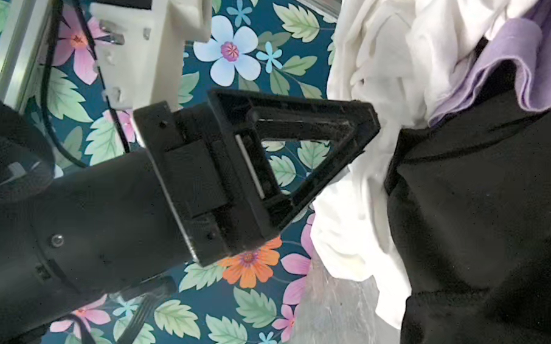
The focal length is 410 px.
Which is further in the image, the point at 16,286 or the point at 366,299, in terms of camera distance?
the point at 366,299

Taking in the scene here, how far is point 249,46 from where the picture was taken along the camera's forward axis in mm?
653

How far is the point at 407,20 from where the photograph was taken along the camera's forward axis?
0.901ft

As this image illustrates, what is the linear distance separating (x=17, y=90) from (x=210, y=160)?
465 millimetres

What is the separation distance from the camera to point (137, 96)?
237 millimetres

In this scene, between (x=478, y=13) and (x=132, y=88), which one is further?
(x=132, y=88)

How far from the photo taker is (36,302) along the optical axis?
203 mm

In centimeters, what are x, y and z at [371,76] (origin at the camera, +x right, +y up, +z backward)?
(7.1, 6.4, -29.5)

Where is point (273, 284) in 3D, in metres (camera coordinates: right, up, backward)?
(0.002, -0.169, -0.667)

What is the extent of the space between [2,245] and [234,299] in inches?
19.05

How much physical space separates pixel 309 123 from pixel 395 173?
0.088 m

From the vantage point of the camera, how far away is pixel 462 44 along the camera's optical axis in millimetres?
212

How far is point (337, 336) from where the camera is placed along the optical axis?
0.435 metres

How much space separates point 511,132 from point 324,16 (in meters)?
0.519

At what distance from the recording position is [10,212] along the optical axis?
0.208 m

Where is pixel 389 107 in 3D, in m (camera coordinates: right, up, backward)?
(0.082, 0.044, -0.287)

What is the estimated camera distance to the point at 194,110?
0.196 metres

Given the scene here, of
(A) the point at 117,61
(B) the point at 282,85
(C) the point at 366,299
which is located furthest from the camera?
(B) the point at 282,85

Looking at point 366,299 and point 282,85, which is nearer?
point 366,299

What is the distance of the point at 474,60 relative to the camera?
0.212m

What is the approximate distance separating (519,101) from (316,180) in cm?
10.8

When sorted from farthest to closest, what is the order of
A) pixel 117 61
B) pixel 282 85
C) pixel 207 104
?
pixel 282 85 → pixel 117 61 → pixel 207 104

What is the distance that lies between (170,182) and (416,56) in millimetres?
152
